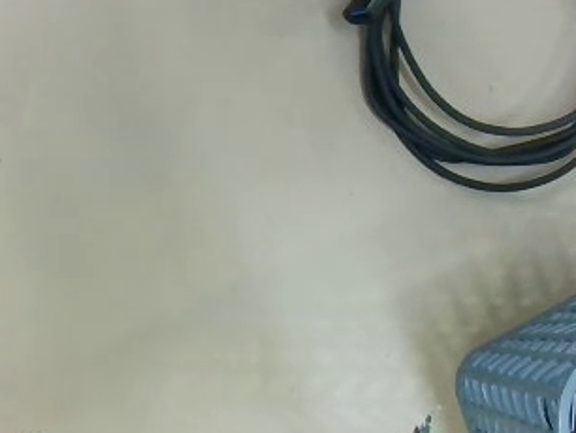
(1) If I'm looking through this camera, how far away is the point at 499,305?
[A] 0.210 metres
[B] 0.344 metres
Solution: [B] 0.344 metres
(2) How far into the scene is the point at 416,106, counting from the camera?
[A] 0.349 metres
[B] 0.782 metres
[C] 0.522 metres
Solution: [A] 0.349 metres
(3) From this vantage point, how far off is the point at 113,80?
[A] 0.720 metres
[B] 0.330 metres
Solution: [B] 0.330 metres
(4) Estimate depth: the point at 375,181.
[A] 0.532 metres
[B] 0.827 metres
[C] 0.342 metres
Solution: [C] 0.342 metres
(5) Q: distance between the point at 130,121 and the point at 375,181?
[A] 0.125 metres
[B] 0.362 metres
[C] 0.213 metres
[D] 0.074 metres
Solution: [A] 0.125 metres
